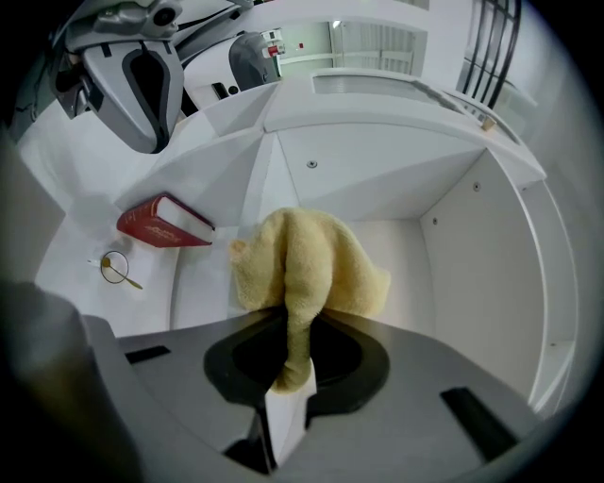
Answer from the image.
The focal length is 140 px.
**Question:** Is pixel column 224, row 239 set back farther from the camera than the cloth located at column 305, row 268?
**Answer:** Yes.

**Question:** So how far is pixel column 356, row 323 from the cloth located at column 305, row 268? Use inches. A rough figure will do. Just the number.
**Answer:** 2

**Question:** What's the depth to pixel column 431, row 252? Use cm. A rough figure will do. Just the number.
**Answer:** 26

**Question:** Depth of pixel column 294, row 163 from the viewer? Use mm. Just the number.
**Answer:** 182

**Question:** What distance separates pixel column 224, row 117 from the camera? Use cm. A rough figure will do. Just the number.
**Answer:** 31

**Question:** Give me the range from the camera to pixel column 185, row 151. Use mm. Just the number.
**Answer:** 253

